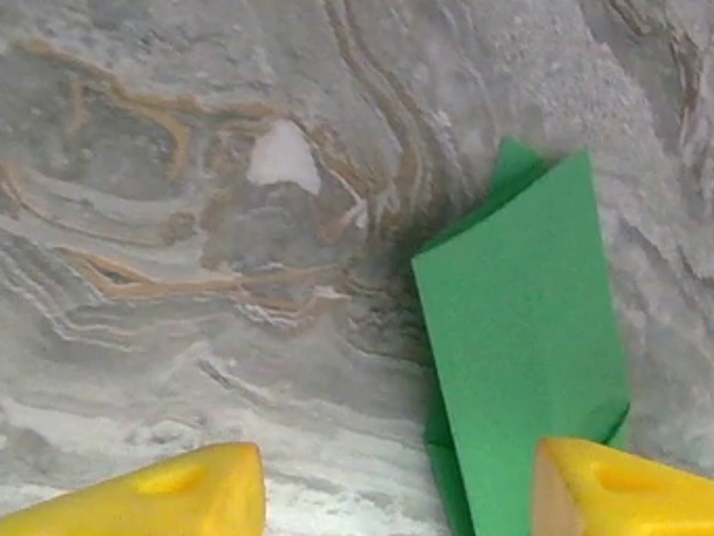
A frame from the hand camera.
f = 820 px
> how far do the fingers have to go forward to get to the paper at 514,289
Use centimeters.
Approximately 13.4 centimeters.
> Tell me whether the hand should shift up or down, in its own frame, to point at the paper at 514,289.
Down.
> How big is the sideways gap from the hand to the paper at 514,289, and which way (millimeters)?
Right: 35 millimeters.
